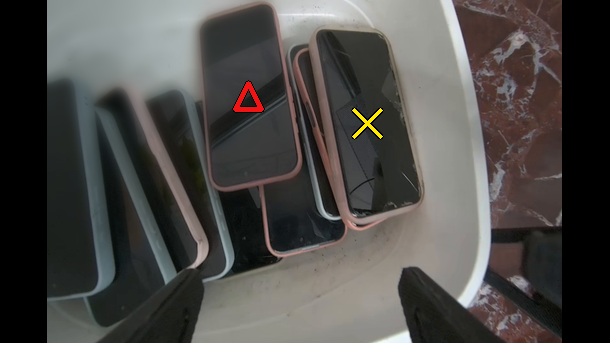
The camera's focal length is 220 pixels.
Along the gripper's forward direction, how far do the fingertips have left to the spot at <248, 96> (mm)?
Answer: About 116 millimeters, forward only.
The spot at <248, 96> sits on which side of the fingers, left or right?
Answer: Left, I think.
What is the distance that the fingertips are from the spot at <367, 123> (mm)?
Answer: 128 millimeters.
